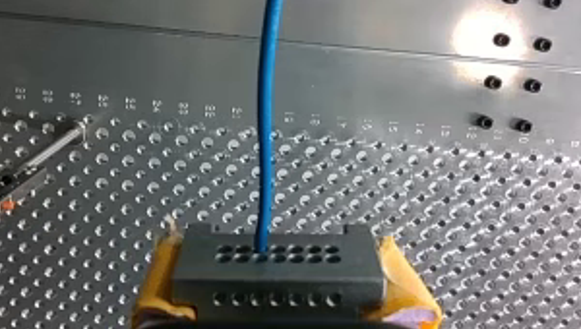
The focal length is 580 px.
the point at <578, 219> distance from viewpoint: 0.47 m
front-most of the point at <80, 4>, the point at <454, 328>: the point at <80, 4>
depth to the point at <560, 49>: 0.43 m
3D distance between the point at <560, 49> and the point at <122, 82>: 0.32 m
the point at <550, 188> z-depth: 0.47 m
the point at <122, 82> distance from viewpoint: 0.43 m
